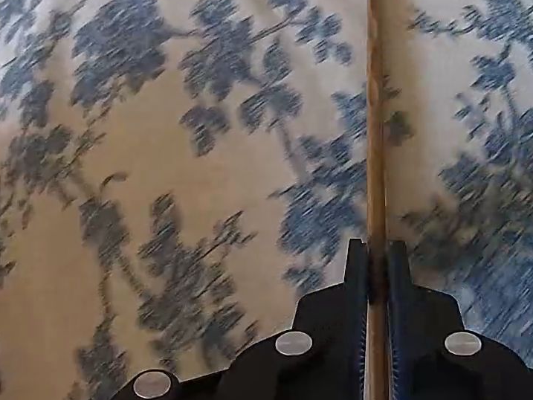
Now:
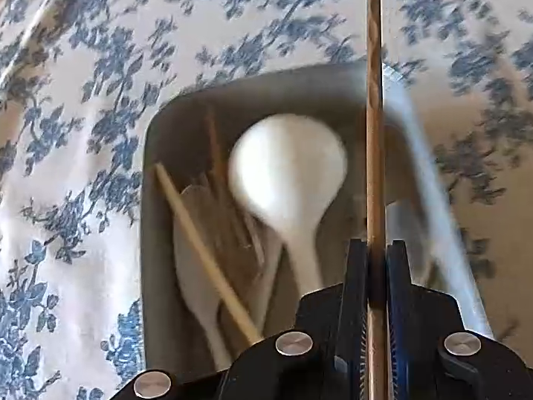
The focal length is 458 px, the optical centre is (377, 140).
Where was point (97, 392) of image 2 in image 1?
out of view
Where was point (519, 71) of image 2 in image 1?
[75, 57]
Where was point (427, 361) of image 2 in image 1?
on the gripper
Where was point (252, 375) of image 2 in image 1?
on the gripper
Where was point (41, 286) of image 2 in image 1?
out of view
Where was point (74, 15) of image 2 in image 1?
out of view
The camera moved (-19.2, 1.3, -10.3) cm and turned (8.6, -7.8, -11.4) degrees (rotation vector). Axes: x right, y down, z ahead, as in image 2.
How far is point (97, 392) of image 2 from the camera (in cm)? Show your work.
Match in image 1: out of view, so can't triangulate
Estimated depth ~ 16.8 cm
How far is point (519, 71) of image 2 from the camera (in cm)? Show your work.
Match in image 1: (75, 57)
Lens distortion: too large to triangulate
Estimated depth ~ 28.8 cm
